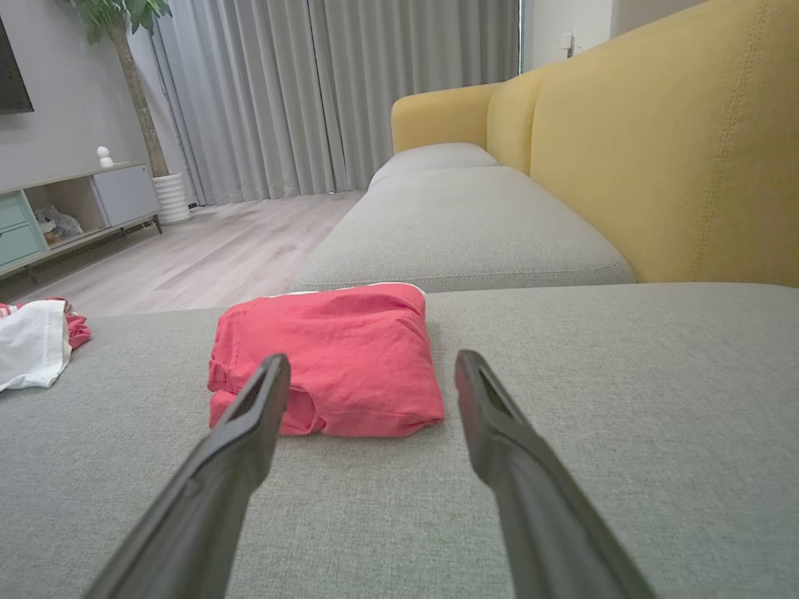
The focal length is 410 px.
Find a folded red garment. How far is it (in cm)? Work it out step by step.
Position in the image: (333, 358)
Edge pixels: (209, 371), (431, 357)
Apparent size = √((431 − 209)² + (371 − 357)²) = 222 px
Real size ≈ 15.1 cm
Depth = focal length × real size ÷ apparent size = 410 × 15.1 ÷ 222 = 27.9 cm
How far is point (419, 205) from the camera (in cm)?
93.2
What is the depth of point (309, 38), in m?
3.217
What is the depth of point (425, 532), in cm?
19.8
